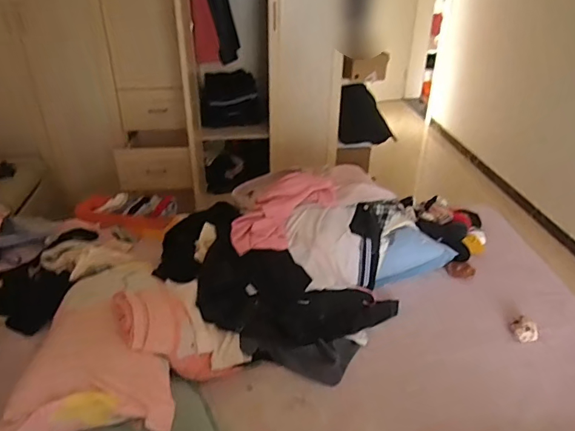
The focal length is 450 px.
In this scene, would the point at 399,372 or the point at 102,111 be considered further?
the point at 102,111

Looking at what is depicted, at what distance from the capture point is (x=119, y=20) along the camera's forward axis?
91.70 inches

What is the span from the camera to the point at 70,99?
2.476 meters

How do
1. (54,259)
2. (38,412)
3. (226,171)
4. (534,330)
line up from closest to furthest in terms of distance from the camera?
1. (38,412)
2. (534,330)
3. (54,259)
4. (226,171)

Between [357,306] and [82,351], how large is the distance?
2.542 feet

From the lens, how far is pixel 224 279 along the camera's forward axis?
1.293 meters

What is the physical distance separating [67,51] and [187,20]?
684 mm

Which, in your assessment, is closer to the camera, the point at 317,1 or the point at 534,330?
the point at 534,330

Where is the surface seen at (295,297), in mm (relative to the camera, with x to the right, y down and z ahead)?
(25, 244, 1339)

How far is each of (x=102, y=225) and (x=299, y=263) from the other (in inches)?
31.88

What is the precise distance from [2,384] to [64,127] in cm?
173.6

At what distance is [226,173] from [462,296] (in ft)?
6.074

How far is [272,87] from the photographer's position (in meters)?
2.618

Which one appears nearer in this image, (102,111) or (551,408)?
(551,408)

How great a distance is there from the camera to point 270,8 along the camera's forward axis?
2432 millimetres

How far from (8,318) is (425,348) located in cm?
121.8

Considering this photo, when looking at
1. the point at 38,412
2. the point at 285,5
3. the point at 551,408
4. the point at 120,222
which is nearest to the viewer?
the point at 38,412

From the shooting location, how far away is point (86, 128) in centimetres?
253.8

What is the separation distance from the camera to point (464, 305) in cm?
135.4

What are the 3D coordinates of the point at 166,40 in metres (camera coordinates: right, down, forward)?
(-0.647, -0.939, 2.409)

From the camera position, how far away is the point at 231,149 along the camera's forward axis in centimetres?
287.6

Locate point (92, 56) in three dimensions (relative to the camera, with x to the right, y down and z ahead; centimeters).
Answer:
(-104.4, -85.2, 239.9)

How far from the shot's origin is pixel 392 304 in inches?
54.40
